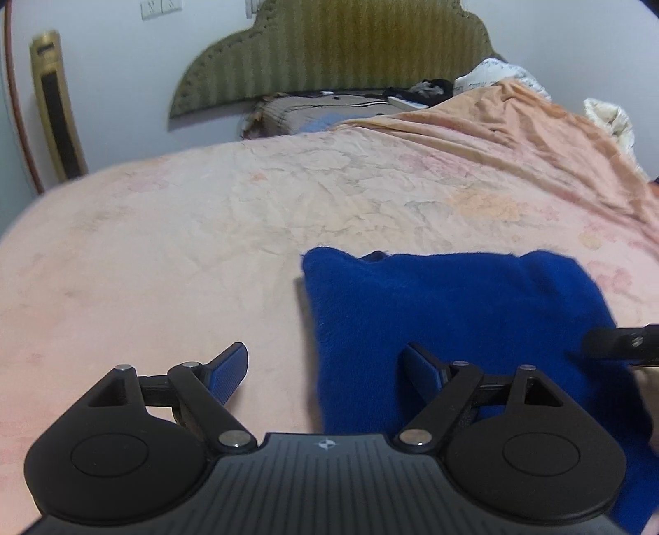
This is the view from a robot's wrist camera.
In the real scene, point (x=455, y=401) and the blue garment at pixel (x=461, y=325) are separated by 8.5 cm, point to point.
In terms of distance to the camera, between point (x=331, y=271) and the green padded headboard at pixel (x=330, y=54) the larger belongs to the green padded headboard at pixel (x=330, y=54).
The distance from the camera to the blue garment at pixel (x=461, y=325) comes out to 14.9 cm.
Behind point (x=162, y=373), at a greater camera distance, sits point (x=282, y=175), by 23.0 cm.
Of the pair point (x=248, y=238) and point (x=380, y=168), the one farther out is point (x=380, y=168).
